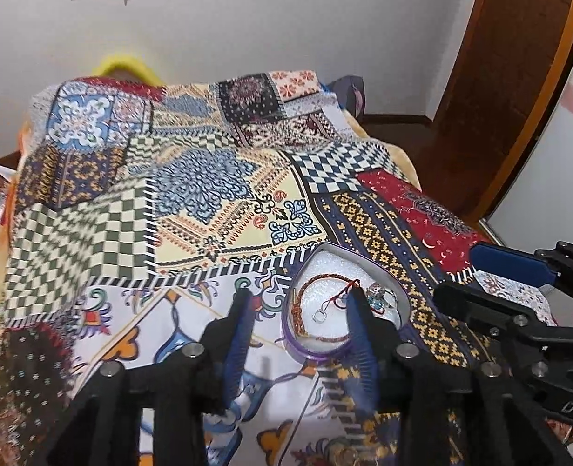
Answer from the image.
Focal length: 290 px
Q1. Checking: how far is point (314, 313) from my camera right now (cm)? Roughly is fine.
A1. 22 cm

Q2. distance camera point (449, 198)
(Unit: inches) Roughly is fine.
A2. 59 in

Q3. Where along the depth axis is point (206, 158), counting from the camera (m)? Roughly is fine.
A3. 0.34 m

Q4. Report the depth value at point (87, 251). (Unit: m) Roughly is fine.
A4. 0.23 m

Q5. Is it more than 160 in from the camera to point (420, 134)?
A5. no

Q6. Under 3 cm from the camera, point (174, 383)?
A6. no

